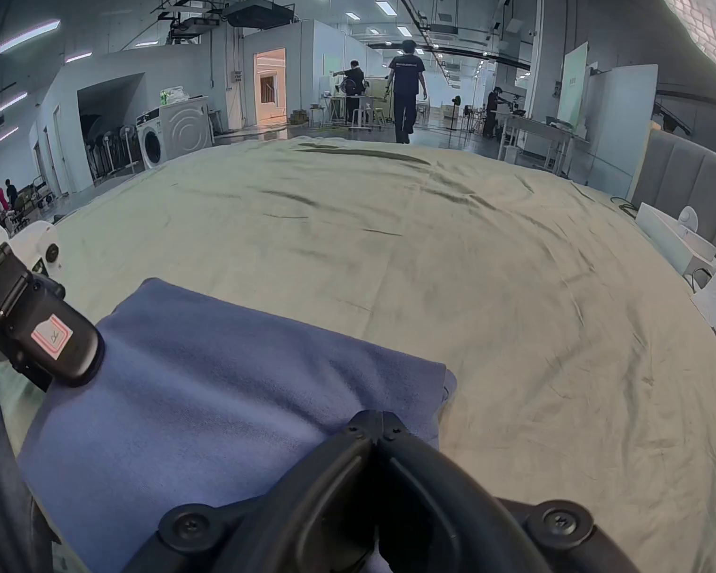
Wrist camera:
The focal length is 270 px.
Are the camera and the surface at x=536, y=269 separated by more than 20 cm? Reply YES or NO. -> YES
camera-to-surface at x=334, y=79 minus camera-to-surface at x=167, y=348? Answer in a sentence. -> The depth offset of the surface at x=334, y=79 relative to the surface at x=167, y=348 is 547.0 cm.
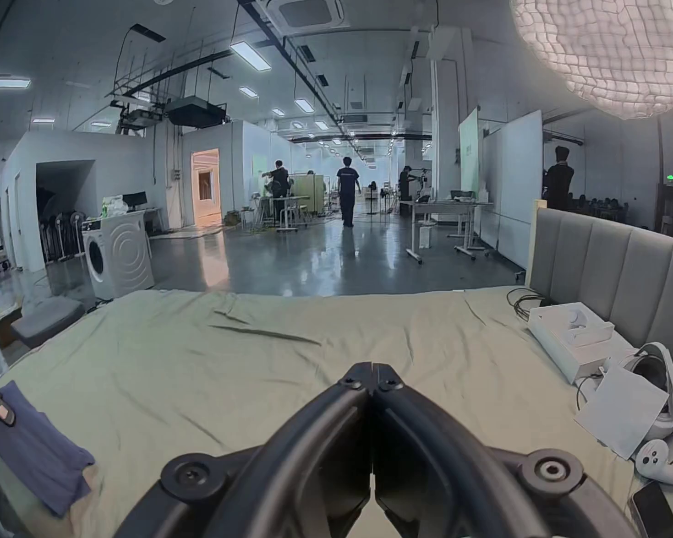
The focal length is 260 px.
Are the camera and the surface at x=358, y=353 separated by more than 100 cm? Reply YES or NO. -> NO
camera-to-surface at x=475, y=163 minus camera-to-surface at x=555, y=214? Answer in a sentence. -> The depth offset of the surface at x=475, y=163 relative to the surface at x=555, y=214 is 253.8 cm.
